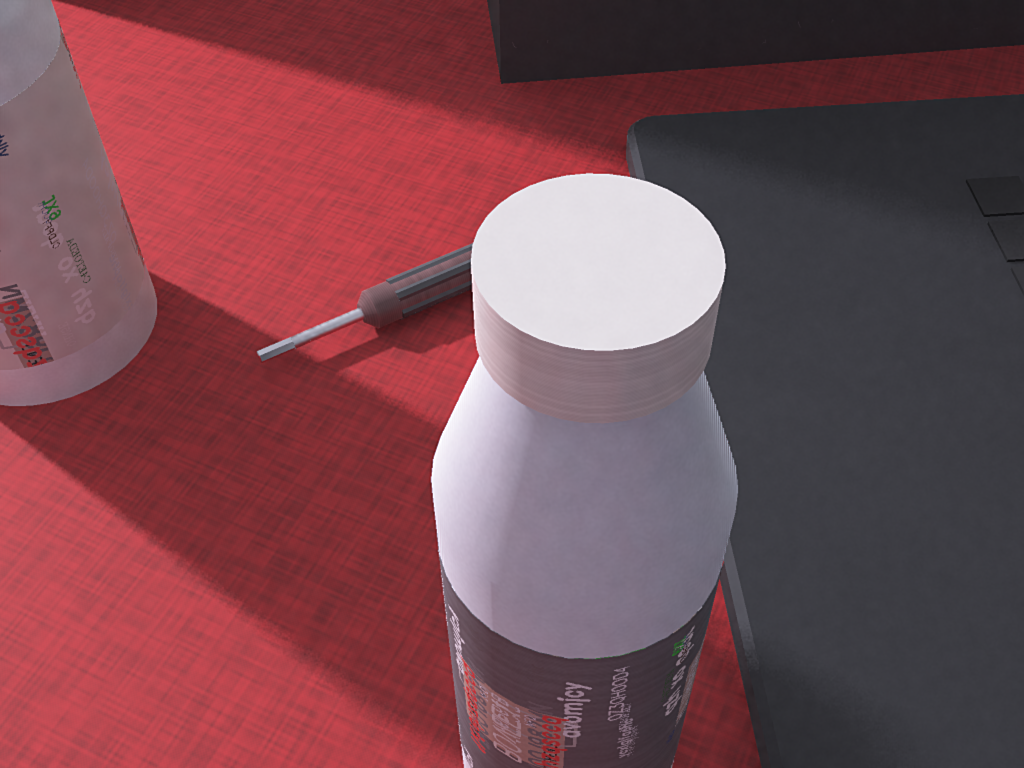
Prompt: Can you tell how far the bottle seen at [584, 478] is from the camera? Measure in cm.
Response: 14.4 cm

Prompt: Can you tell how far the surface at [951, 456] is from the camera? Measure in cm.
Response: 28.0 cm

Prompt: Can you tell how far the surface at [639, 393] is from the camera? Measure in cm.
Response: 13.3 cm

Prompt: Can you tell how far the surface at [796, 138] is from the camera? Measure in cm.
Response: 36.0 cm

